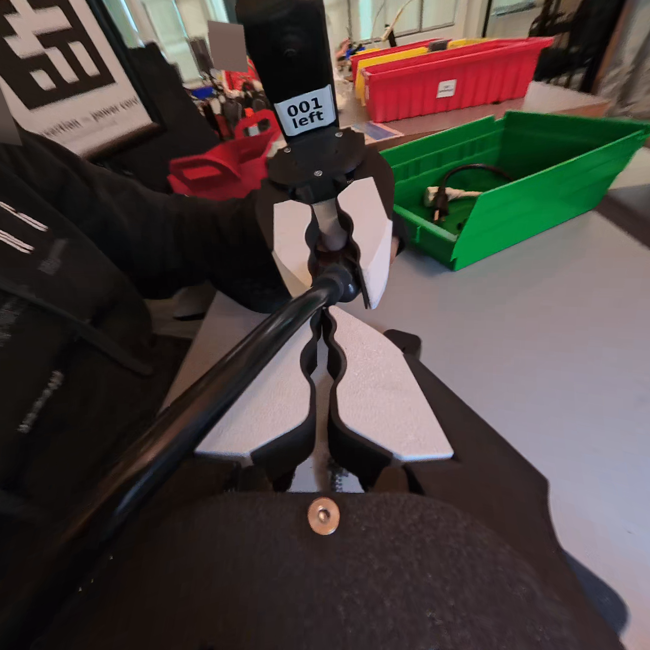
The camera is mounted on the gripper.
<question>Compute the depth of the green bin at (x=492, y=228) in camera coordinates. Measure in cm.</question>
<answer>32.3 cm</answer>
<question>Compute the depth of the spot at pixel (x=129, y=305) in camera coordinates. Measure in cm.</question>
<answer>31.2 cm</answer>
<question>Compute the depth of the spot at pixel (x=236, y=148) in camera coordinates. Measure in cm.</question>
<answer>102.1 cm</answer>
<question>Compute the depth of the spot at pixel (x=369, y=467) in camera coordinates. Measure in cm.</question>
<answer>7.0 cm</answer>
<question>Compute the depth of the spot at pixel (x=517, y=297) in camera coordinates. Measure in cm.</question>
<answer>30.9 cm</answer>
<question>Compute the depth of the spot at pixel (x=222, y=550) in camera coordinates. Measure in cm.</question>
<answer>4.5 cm</answer>
